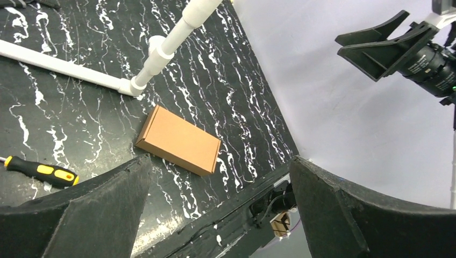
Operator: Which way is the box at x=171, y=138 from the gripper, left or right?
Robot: left
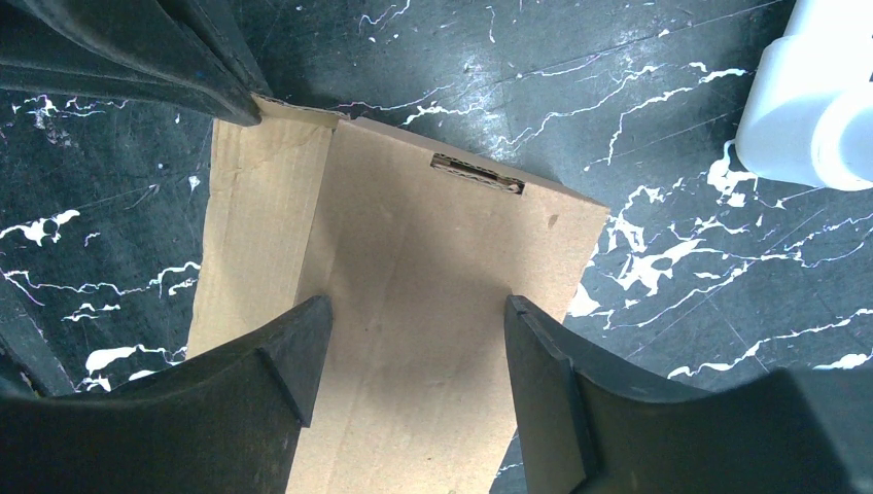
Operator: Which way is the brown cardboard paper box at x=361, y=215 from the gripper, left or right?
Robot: left
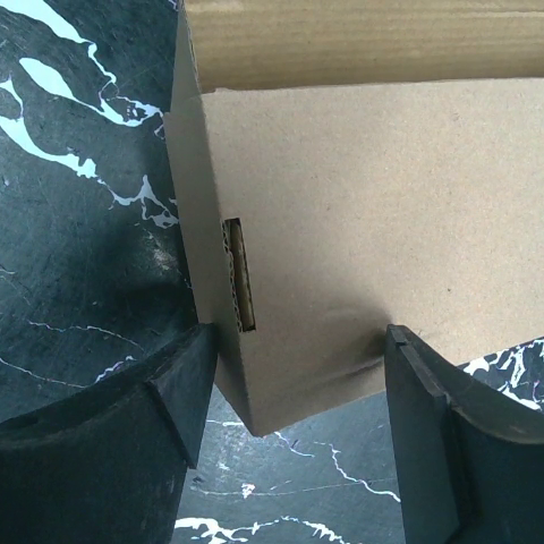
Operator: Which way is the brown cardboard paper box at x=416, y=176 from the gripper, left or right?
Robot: right
